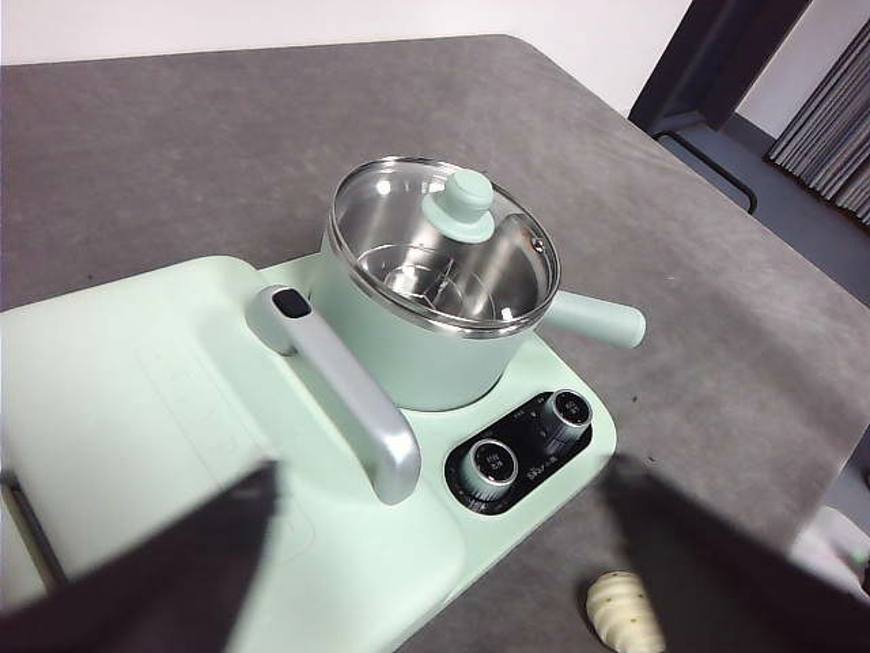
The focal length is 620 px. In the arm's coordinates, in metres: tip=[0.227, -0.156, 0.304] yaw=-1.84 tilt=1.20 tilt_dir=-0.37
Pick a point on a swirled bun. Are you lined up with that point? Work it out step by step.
Swirled bun: at (621, 612)
Spot straight below the gripper: below the picture
Gap right in the picture ~ 0.185 m
Gap up in the picture ~ 0.099 m
Picture right, in the arm's axes = (cos(yaw), sin(yaw)) = (cos(-1.84), sin(-1.84)) = (-0.266, -0.964)
Picture up, in the arm's axes = (-sin(yaw), cos(yaw)) = (0.964, -0.266)
Move = gap right * picture right + gap up * picture up = 0.185 * (-0.266, -0.964) + 0.099 * (0.964, -0.266) = (0.046, -0.205) m
New position = tip + move = (0.227, -0.156) + (0.046, -0.205) = (0.273, -0.361) m
Distance to move = sqrt(0.046**2 + (-0.205)**2) = 0.210 m
Lined up (within 0.02 m)? 0.210 >= 0.02, so no
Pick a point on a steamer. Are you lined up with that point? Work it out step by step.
Steamer: at (443, 278)
Spot straight below the gripper: below the picture
Gap right in the picture ~ 0.039 m
Gap up in the picture ~ 0.265 m
Picture right, in the arm's axes = (cos(yaw), sin(yaw)) = (cos(-1.84), sin(-1.84)) = (-0.266, -0.964)
Picture up, in the arm's axes = (-sin(yaw), cos(yaw)) = (0.964, -0.266)
Move = gap right * picture right + gap up * picture up = 0.039 * (-0.266, -0.964) + 0.265 * (0.964, -0.266) = (0.245, -0.108) m
New position = tip + move = (0.227, -0.156) + (0.245, -0.108) = (0.472, -0.264) m
Distance to move = sqrt(0.245**2 + (-0.108)**2) = 0.268 m
Lined up (within 0.02 m)? 0.268 >= 0.02, so no
